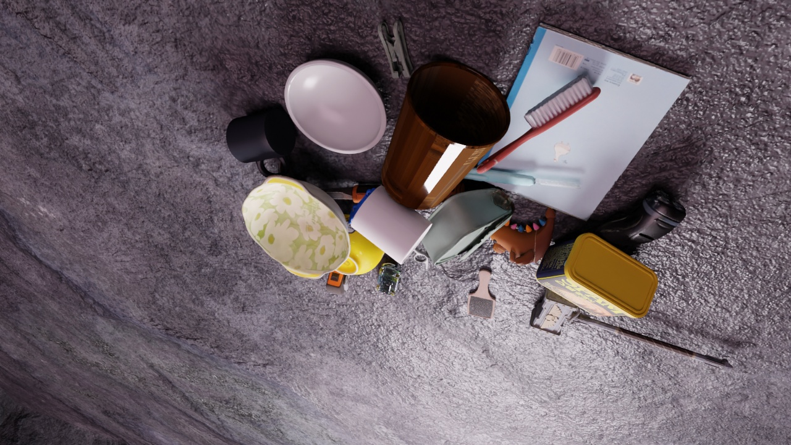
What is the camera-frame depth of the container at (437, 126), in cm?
74.4
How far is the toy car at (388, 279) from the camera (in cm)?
105.5
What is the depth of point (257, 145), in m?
0.84
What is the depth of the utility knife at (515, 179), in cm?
79.3
